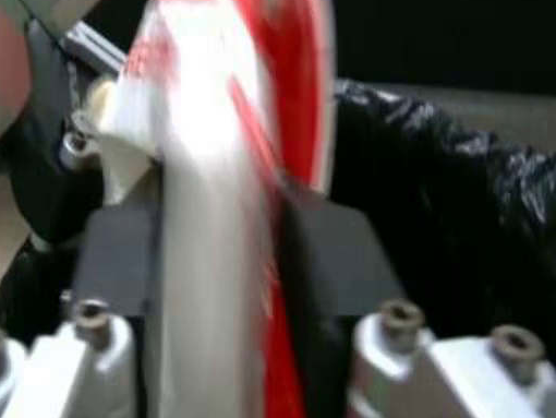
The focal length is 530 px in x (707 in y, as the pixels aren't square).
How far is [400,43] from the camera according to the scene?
66.5 centimetres

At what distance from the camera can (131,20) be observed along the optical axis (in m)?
0.634

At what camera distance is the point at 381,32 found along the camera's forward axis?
65.8cm

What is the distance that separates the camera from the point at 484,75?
2.258ft

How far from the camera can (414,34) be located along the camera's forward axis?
66.2 cm

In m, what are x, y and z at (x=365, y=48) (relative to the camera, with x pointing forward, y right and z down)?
(0.665, 0.101, -0.143)

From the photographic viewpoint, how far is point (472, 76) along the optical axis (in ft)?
2.260

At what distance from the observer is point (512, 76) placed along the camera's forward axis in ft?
2.273

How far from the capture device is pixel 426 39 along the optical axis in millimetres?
666

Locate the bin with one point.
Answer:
(508, 231)

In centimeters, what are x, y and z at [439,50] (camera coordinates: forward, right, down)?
(67.2, 18.6, -14.0)
